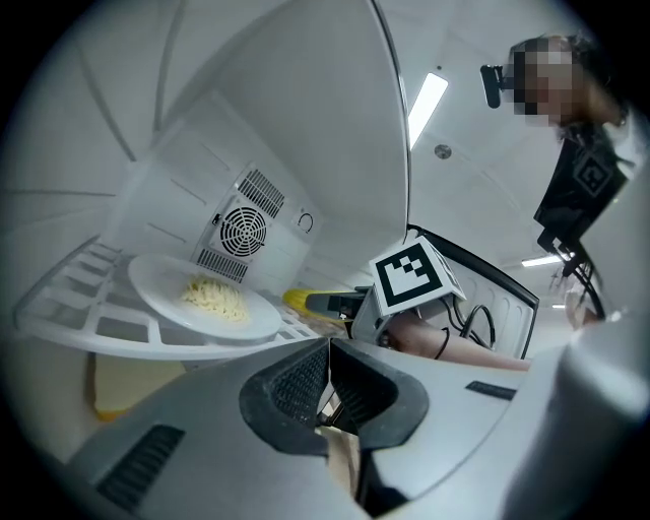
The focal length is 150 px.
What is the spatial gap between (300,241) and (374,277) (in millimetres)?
229

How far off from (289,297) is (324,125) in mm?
254

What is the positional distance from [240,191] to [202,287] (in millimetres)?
157

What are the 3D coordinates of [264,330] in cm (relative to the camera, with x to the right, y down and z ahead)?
(-5.0, 5.6, 11.2)

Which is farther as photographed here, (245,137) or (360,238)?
(360,238)

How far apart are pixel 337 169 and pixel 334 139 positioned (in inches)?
1.97

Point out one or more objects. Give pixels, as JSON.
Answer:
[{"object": "corn", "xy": [302, 299]}]

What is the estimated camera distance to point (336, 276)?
32.1cm

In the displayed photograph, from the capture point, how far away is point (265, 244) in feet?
0.880

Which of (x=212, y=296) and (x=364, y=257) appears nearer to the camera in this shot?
(x=212, y=296)

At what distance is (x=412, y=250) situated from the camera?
13.4 cm

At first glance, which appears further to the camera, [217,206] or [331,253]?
[331,253]

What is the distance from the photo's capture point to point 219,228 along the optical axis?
19.1 cm

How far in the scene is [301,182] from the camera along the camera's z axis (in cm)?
27.1

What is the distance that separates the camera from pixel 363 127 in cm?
12.3

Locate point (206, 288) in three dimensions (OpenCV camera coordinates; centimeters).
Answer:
(-10.5, 2.5, 11.3)

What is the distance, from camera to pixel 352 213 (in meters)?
0.299

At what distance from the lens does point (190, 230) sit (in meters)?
0.161
